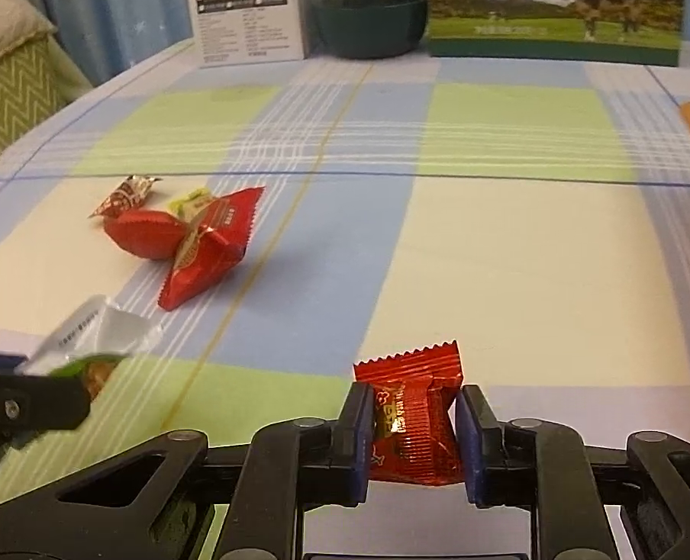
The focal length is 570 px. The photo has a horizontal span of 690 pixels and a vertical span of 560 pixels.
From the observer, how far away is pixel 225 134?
0.461 m

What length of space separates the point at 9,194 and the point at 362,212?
12.93 inches

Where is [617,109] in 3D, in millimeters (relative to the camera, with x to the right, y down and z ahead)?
(226, -144, 427)

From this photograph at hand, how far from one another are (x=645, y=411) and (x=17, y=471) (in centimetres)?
27.0

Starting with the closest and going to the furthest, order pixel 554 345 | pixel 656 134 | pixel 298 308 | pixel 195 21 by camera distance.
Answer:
pixel 554 345 → pixel 298 308 → pixel 656 134 → pixel 195 21

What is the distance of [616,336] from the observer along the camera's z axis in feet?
0.781

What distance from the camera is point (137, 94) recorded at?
1.944 ft

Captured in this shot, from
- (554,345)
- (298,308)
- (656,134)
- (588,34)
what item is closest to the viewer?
(554,345)

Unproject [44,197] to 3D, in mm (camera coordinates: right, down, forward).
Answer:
(-251, -65, 425)

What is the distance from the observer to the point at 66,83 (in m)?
1.252

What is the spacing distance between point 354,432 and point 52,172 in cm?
46.2

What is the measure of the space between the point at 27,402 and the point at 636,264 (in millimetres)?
282

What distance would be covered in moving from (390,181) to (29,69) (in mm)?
1126

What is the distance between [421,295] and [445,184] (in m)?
0.109

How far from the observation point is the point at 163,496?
72mm

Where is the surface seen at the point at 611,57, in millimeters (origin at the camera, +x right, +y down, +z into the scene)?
(276, -236, 523)

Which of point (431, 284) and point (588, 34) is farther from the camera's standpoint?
point (588, 34)

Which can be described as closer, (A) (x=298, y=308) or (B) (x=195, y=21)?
(A) (x=298, y=308)

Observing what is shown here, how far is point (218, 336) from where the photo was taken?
0.901ft

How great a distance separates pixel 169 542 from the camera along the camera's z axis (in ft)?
0.227

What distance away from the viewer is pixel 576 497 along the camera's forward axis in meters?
0.069

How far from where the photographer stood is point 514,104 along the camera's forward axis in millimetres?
448

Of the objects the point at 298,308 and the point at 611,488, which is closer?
the point at 611,488
